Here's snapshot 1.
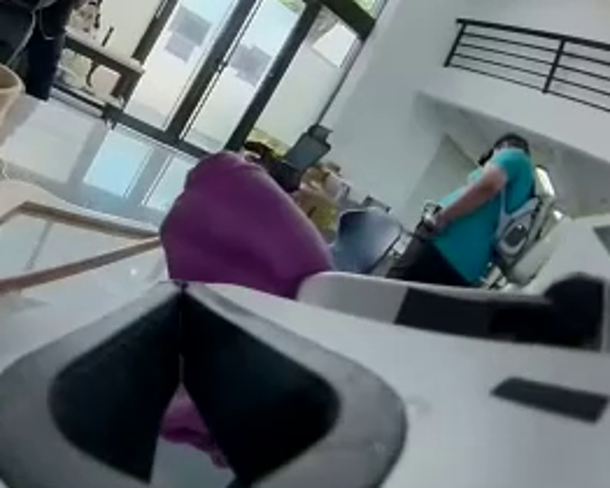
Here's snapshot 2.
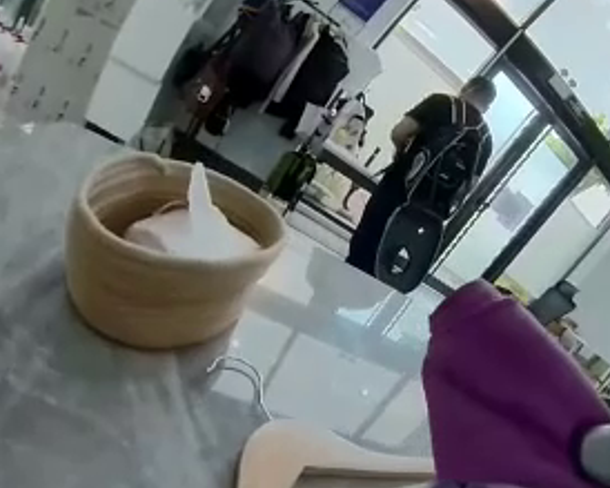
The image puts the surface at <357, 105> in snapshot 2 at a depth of 2.8 m.
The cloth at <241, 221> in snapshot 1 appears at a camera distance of 0.2 m.
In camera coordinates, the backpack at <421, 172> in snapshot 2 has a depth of 1.6 m.
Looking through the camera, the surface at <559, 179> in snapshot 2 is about 3.2 m away.
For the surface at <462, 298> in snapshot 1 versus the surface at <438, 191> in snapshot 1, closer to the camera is the surface at <462, 298> in snapshot 1.
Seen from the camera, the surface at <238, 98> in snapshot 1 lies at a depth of 3.9 m.
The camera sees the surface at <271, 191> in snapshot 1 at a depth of 0.2 m.
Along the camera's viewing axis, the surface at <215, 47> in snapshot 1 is 3.3 m out.
